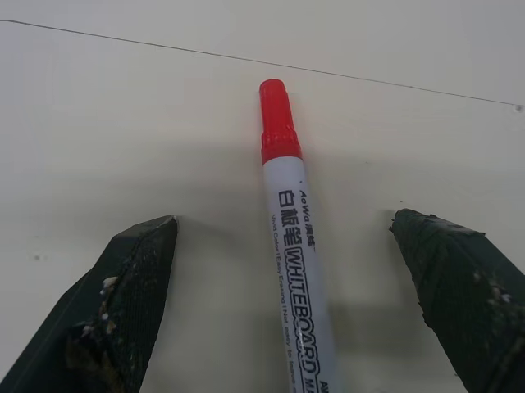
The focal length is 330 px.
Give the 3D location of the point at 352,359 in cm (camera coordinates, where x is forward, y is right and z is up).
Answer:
(9.3, 2.6, -4.7)

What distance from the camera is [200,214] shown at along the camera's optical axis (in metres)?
0.107

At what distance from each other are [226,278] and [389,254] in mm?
54

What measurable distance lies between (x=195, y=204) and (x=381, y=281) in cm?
6.5

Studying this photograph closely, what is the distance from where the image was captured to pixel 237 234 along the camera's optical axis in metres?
0.105

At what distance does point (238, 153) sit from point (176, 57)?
0.164 feet

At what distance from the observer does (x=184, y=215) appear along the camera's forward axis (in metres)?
0.106

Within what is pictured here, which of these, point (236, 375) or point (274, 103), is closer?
point (236, 375)

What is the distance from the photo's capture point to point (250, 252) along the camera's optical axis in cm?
10.4

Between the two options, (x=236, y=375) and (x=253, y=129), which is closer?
(x=236, y=375)

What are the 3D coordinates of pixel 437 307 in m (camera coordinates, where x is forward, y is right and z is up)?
(0.078, 0.042, -0.027)

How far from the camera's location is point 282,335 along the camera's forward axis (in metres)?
0.096

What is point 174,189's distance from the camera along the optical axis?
0.357 feet

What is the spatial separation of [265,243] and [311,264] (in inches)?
0.73

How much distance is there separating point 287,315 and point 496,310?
48 mm

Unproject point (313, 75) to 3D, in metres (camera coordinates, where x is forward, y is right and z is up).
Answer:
(0.131, 0.021, 0.050)

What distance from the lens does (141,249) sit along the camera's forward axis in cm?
7.3

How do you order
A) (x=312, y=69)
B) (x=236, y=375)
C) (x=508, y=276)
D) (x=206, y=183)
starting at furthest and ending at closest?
(x=312, y=69), (x=206, y=183), (x=236, y=375), (x=508, y=276)

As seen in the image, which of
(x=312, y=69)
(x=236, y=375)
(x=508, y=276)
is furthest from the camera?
(x=312, y=69)

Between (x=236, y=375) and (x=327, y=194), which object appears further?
(x=327, y=194)

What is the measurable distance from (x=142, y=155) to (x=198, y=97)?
0.031 m

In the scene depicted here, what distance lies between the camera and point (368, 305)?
0.099m

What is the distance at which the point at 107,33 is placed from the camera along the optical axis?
0.432 feet
